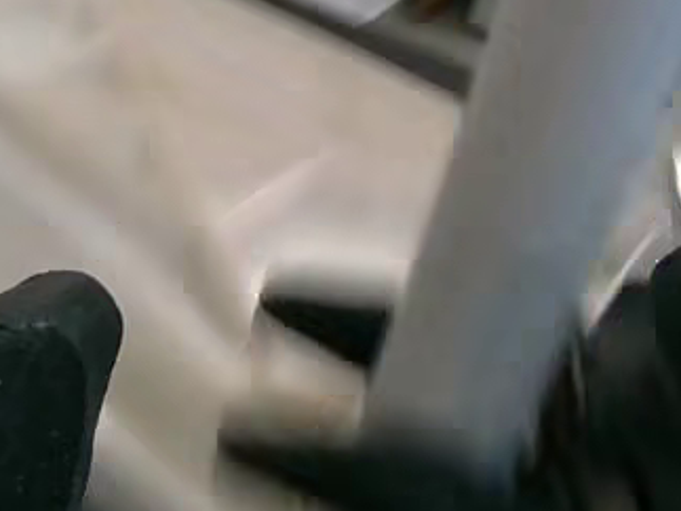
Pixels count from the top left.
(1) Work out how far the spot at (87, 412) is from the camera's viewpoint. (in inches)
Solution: Around 3.6 in.
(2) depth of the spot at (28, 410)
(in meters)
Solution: It's roughly 0.074 m from the lens.
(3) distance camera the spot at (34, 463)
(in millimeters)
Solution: It's 75 mm away.
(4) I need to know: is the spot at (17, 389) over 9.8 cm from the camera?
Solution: No
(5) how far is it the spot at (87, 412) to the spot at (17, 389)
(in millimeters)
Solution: Approximately 18 mm.
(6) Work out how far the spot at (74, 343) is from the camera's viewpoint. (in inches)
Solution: It's 3.4 in away.
